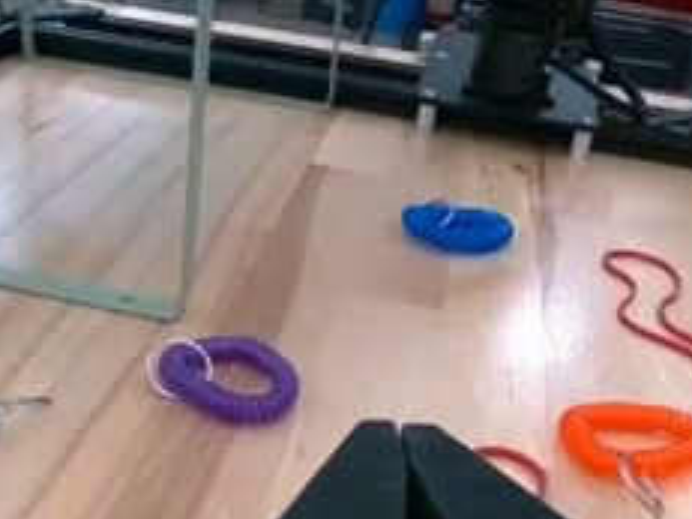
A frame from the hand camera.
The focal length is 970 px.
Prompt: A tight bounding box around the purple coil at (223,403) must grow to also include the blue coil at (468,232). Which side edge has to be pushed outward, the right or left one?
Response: right

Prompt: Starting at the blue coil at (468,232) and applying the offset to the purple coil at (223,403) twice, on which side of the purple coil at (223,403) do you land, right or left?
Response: left

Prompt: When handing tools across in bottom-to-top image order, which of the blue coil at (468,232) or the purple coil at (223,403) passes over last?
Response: the blue coil

